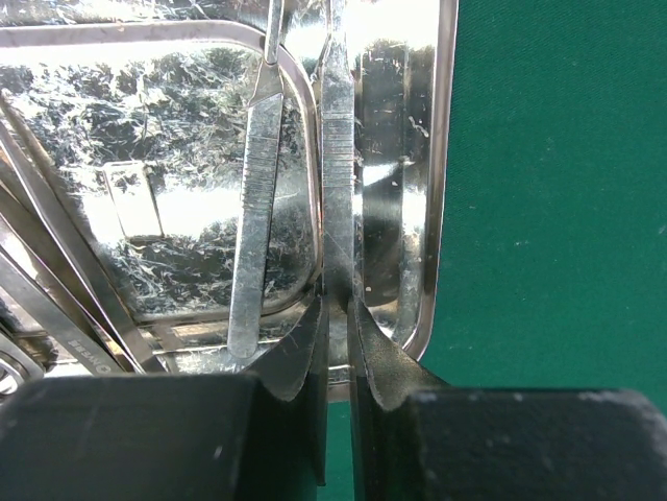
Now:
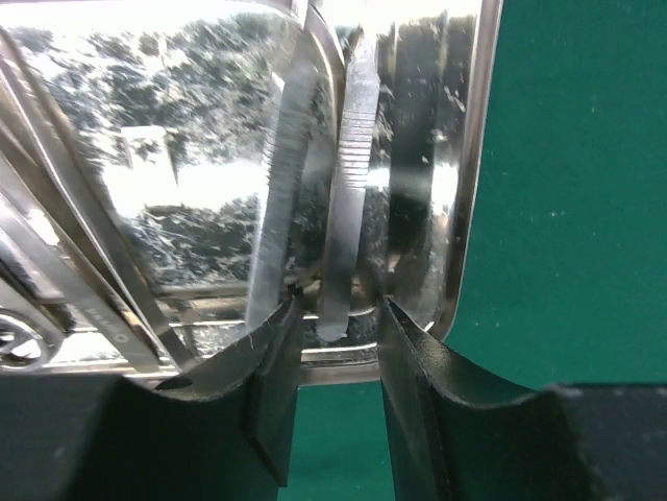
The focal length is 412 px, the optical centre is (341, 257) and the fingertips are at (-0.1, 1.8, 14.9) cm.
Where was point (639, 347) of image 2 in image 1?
[602, 364]
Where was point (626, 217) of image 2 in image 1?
[584, 245]
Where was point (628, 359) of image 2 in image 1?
[593, 376]
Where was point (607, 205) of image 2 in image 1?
[566, 234]
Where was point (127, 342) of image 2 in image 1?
[110, 373]
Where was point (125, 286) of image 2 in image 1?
[107, 316]
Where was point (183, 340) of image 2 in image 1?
[166, 367]
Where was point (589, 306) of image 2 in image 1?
[554, 327]
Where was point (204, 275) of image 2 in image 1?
[186, 301]
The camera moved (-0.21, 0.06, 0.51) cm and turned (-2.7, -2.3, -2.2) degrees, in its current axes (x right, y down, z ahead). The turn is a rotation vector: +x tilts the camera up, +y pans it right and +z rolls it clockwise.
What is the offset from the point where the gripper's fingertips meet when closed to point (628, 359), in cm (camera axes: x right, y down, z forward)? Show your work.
Same point in image 1: (593, 376)
Lens distortion: too large to triangulate
Depth by eye ≈ 17.1 cm
Right of the camera ≈ 12.1 cm
Down from the camera ≈ 4.3 cm
From the fingertips = (right, down, depth) − fingertips = (12.1, 4.3, 17.1) − (-0.1, 1.8, 14.9) = (12.2, 2.5, 2.2) cm
Would the fingertips close on that exact spot? no
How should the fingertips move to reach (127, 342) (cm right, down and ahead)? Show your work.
Same point in image 1: (110, 373)
Lens distortion: small
With the camera's turn undone = (110, 373) rotated by (2.7, 2.3, 2.2) degrees = (130, 342)
Disparity in x = 130 − 127 = 3 px, too small to triangulate
Depth by eye ≈ 14.6 cm
Right of the camera = (x − centre x) × depth ÷ focal length = (127 − 341) × 14.6 ÷ 412 = -7.6 cm
Down from the camera = (y − centre y) × depth ÷ focal length = (342 − 257) × 14.6 ÷ 412 = 3.0 cm
From the fingertips = (right, down, depth) − fingertips = (-7.6, 3.0, 14.6) − (-0.1, 1.8, 14.9) = (-7.5, 1.2, -0.3) cm
Would the fingertips close on that exact spot? no
